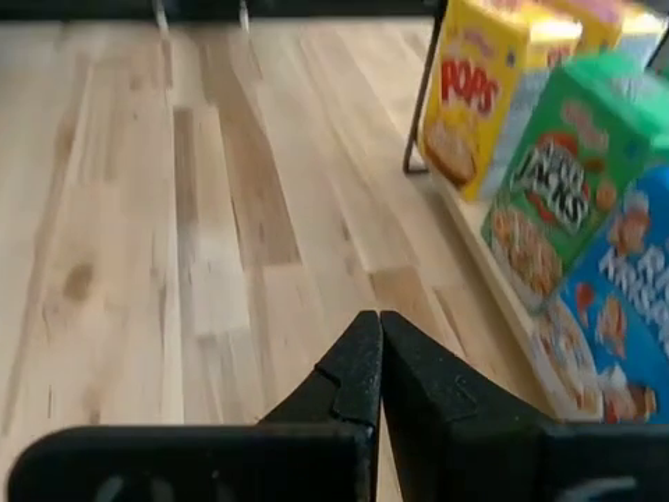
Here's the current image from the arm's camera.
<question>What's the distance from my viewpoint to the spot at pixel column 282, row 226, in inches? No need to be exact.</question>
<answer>Approximately 14 inches.</answer>
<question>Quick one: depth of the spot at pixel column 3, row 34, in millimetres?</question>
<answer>Approximately 549 millimetres.</answer>
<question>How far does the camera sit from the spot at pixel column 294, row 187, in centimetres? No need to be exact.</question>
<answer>Approximately 40 centimetres.</answer>
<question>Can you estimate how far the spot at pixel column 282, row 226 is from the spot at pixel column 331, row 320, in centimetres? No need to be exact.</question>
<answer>Approximately 10 centimetres.</answer>
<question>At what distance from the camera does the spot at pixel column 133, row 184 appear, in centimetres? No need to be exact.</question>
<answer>Approximately 38 centimetres.</answer>
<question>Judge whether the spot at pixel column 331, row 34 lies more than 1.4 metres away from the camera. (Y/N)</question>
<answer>N.</answer>
